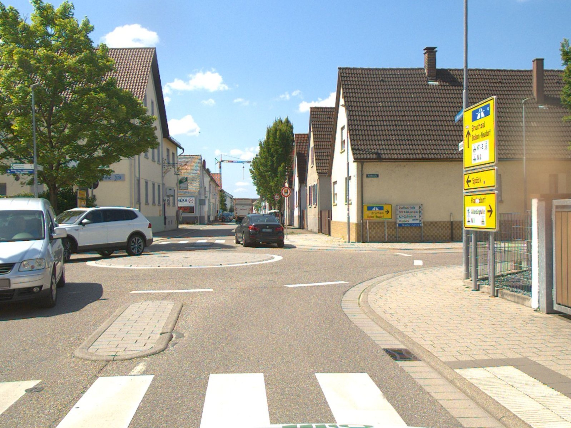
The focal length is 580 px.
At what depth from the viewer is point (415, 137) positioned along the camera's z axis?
1125 inches

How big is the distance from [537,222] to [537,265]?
0.63 metres

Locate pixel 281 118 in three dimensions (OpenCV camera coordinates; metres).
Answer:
(-0.44, -8.85, 56.13)

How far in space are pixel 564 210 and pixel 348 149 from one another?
2179 cm

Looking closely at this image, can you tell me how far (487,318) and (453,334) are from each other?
1.17 m

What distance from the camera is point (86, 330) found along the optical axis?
769cm

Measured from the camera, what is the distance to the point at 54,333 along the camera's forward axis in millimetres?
7507

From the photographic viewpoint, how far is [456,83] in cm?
3113

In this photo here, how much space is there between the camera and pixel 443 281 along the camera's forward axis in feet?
38.7

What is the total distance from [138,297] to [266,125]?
4638 centimetres

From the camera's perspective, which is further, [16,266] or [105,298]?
[105,298]

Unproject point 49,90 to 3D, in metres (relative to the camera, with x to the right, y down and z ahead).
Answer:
(-10.42, -5.21, 25.65)

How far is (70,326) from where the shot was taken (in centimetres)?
789

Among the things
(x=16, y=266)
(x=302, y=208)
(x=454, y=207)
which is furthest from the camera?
(x=302, y=208)

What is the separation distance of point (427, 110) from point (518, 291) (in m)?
21.4

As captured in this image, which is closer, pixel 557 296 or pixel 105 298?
pixel 557 296

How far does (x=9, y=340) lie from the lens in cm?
712

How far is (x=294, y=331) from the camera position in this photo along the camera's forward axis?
7331 mm

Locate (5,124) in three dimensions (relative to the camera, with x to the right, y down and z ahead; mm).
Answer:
(-12609, -3840, 26154)

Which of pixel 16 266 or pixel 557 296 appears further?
pixel 16 266

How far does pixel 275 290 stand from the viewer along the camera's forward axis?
1102 cm

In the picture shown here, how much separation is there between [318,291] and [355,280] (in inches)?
71.4

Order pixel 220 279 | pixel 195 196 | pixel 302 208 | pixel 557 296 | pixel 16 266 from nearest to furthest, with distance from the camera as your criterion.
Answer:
pixel 557 296, pixel 16 266, pixel 220 279, pixel 302 208, pixel 195 196
